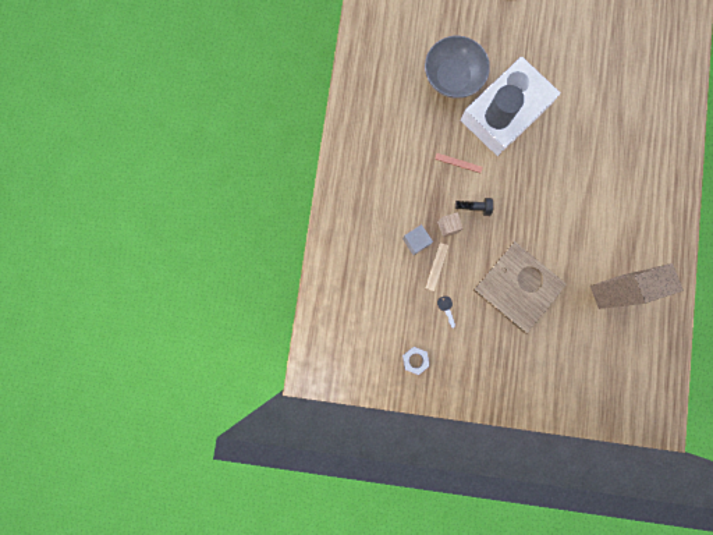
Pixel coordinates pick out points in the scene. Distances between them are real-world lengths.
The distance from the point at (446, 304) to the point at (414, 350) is 95 mm.
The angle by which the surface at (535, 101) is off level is 0°.
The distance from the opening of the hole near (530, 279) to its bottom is 12 mm.
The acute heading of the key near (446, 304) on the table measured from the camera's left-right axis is 72°.
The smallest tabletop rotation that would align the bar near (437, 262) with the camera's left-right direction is 72°.
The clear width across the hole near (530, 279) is 43 mm.
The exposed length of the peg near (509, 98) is 69 mm.
